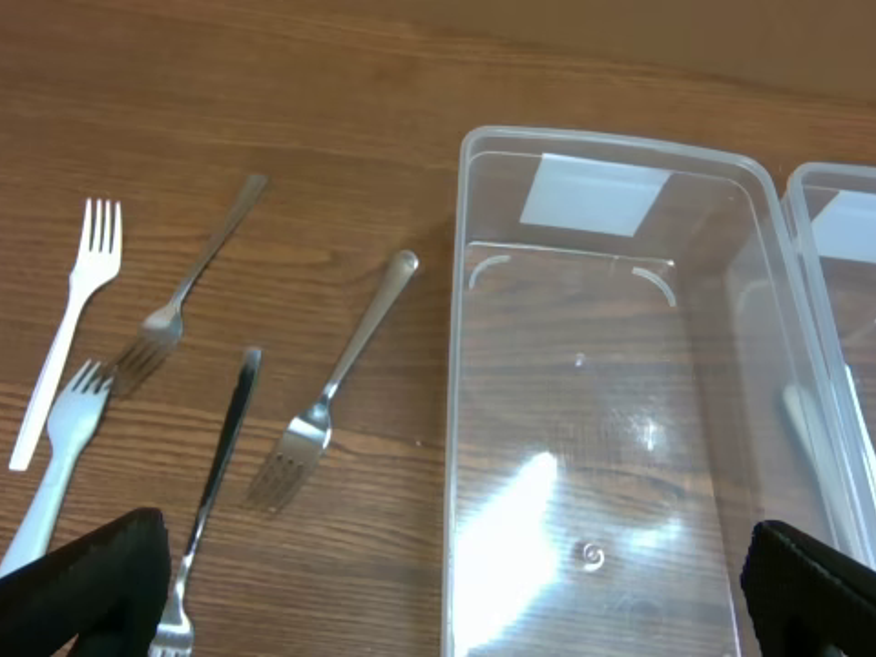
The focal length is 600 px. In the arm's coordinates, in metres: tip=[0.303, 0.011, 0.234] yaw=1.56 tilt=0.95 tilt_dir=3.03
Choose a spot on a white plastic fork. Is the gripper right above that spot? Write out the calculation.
White plastic fork: at (99, 252)
Going straight down, the gripper lands at: (395, 610)
Gap right in the picture ≈ -0.202 m
Gap up in the picture ≈ 0.205 m
Picture right, in the arm's axes = (cos(yaw), sin(yaw)) = (cos(1.56), sin(1.56)) = (0.011, 1.000)
Picture up, in the arm's axes = (-sin(yaw), cos(yaw)) = (-1.000, 0.011)
Move = gap right × picture right + gap up × picture up = -0.202 × (0.011, 1.000) + 0.205 × (-1.000, 0.011) = (-0.207, -0.200) m
Goal = tip + move = (0.303, 0.011) + (-0.207, -0.200) = (0.096, -0.189) m
Distance to move = √((-0.207)² + (-0.200)²) = 0.288 m
Lined up (within 0.02 m)? 0.288 ≥ 0.02, so no
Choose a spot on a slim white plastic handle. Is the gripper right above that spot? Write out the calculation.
Slim white plastic handle: at (59, 353)
Going straight down, the gripper lands at: (395, 610)
Gap right in the picture ≈ -0.205 m
Gap up in the picture ≈ 0.134 m
Picture right, in the arm's axes = (cos(yaw), sin(yaw)) = (cos(1.56), sin(1.56)) = (0.011, 1.000)
Picture up, in the arm's axes = (-sin(yaw), cos(yaw)) = (-1.000, 0.011)
Move = gap right × picture right + gap up × picture up = -0.205 × (0.011, 1.000) + 0.134 × (-1.000, 0.011) = (-0.136, -0.204) m
Goal = tip + move = (0.303, 0.011) + (-0.136, -0.204) = (0.167, -0.193) m
Distance to move = √((-0.136)² + (-0.204)²) = 0.245 m
Lined up (within 0.02 m)? 0.245 ≥ 0.02, so no
